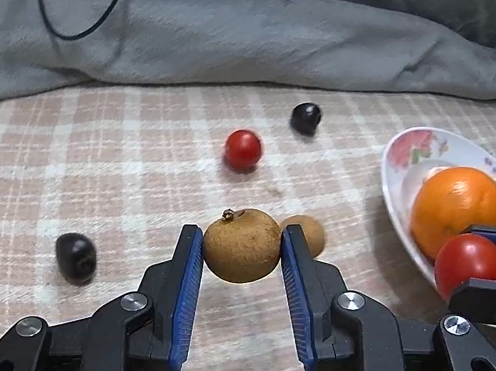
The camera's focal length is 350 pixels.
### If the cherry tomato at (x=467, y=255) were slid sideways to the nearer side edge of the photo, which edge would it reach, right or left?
right

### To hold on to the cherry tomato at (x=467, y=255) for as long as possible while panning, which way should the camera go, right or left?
right

